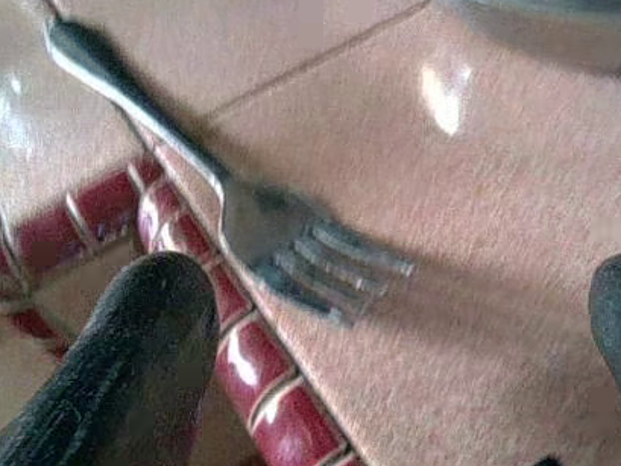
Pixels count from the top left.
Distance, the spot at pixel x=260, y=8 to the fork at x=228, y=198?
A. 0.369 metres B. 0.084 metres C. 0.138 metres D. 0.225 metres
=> B.
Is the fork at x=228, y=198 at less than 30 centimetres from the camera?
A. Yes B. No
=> A.
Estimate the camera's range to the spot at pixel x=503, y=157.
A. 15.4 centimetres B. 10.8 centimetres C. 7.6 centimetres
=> A.
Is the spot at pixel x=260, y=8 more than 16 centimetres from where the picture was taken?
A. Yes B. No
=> A.
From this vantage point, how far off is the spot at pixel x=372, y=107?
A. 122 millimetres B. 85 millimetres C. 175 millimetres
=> C.
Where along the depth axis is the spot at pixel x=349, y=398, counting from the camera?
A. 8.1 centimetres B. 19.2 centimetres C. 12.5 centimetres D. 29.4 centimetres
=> C.
